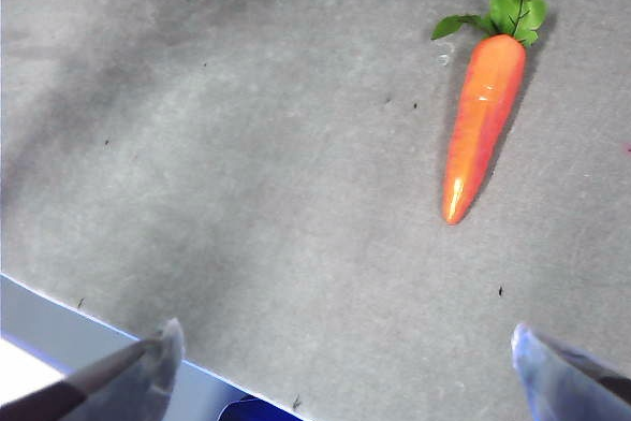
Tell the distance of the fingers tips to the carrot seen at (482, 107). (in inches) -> About 10.2 in.
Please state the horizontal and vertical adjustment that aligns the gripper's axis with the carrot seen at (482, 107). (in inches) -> Right by 3.7 in / up by 1.5 in.
